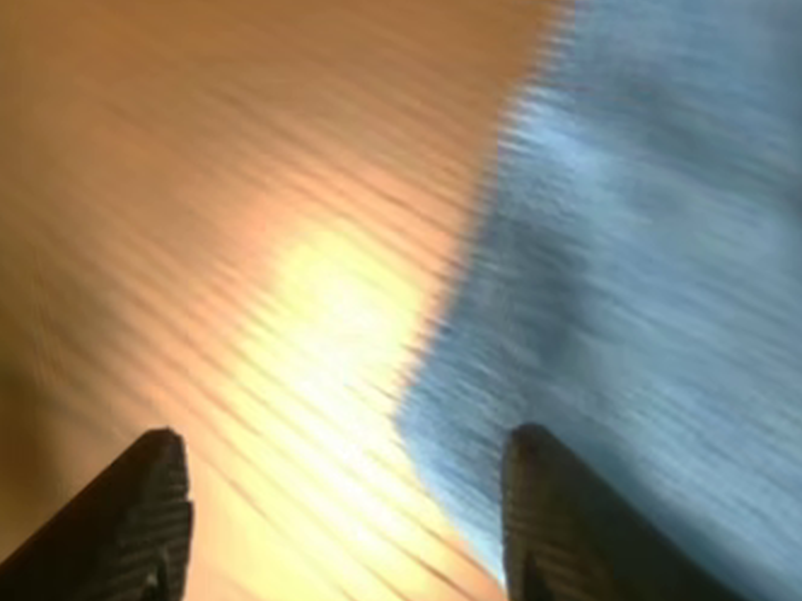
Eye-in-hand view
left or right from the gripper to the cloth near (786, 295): right
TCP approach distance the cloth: 0.053 meters
